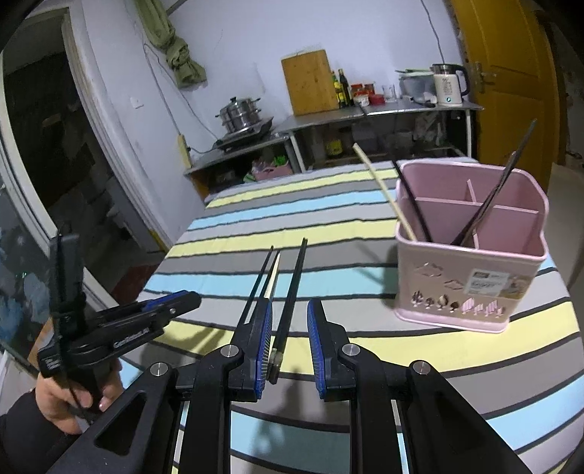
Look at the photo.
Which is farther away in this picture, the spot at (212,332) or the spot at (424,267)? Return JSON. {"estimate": "spot at (212,332)"}
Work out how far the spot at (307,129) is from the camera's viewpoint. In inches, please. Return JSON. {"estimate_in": 54.3}
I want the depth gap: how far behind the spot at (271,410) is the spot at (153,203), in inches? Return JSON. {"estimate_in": 40.0}
